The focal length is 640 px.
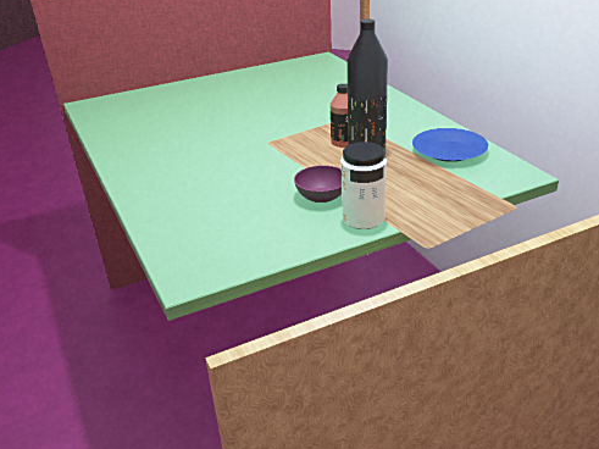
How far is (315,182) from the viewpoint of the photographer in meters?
1.38

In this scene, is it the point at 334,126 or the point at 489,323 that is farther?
the point at 334,126

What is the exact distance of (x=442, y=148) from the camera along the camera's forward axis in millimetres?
1514

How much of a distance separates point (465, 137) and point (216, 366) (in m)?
1.00

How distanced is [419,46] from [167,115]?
80.5 centimetres

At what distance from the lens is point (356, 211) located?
3.983 ft

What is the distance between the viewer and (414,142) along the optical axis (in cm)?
151.1

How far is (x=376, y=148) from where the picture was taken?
1.19m

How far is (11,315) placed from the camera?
2161mm

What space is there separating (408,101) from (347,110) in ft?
1.13

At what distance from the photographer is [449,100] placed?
1.93 m

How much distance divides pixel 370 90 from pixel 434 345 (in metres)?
0.65

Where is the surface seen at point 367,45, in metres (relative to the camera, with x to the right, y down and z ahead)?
(0.143, -0.371, 1.341)

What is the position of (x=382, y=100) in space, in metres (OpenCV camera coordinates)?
(0.181, -0.269, 1.398)

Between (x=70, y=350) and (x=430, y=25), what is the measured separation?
147.9 cm

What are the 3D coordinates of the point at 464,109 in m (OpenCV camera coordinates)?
(0.484, -0.338, 1.875)

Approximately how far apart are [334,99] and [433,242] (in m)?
0.49

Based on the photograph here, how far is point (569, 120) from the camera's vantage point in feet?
4.98

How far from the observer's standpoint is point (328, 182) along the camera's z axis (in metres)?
1.38
